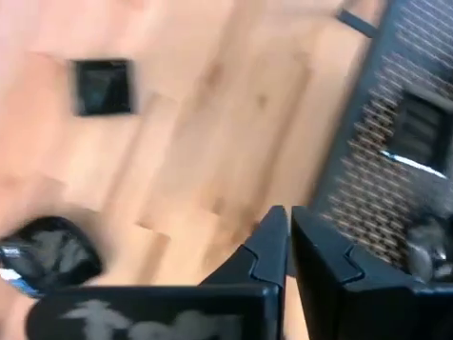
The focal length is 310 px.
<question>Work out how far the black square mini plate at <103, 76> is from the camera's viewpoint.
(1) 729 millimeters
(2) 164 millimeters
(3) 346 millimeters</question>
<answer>3</answer>
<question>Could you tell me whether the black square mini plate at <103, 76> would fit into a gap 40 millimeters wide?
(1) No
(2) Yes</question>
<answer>1</answer>
